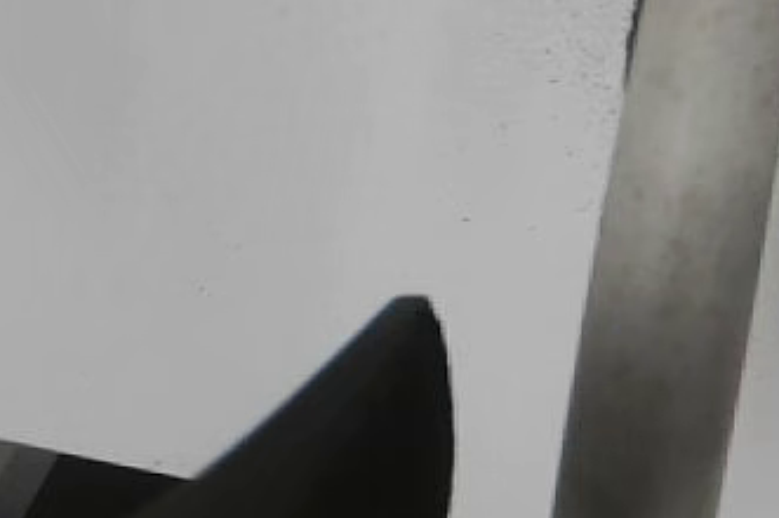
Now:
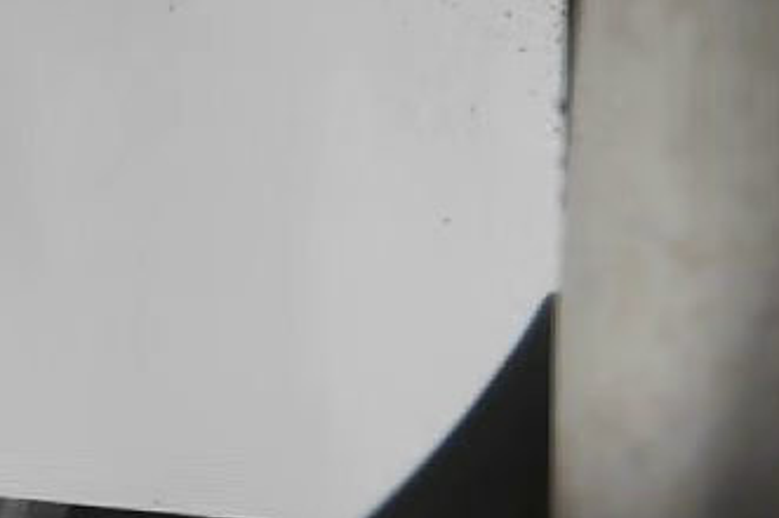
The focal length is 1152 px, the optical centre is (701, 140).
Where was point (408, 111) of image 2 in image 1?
[453, 122]
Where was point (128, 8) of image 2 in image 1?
[246, 11]
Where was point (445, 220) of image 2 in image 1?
[466, 220]
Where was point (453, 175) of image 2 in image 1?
[479, 181]
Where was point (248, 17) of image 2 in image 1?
[341, 30]
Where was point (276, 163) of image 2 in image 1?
[336, 155]
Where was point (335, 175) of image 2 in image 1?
[382, 170]
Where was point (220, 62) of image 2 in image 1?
[309, 64]
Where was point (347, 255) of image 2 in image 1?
[378, 242]
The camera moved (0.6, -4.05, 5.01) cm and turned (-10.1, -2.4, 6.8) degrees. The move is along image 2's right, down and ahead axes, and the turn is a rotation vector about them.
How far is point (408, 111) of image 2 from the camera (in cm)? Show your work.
Match in image 1: (453, 122)
Lens distortion: small
Corrected for the turn = (453, 122) rotated by (10.1, 2.4, -6.8) degrees = (487, -55)
Shift in y = -55 - 111 = -166 px
Pixels from centre = -55 - 140 = -195 px
Depth = (focal length · move down - pixels from centre · move ahead) / shift = (1152 · (-4.05) - (-195) · 5.01) / (-166) = (-4665.6 - (-976.95)) / (-166) = -3688.65 / (-166) = 22.2 cm
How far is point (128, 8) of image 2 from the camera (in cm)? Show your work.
Match in image 1: (246, 11)
Lens distortion: small
Corrected for the turn = (246, 11) rotated by (10.1, 2.4, -6.8) degrees = (263, -143)
Shift in y = -143 - 8 = -151 px
Pixels from centre = -143 - 140 = -283 px
Depth = (focal length · move down - pixels from centre · move ahead) / shift = (1152 · (-4.05) - (-283) · 5.01) / (-151) = (-4665.6 - (-1417.83)) / (-151) = -3247.77 / (-151) = 21.5 cm
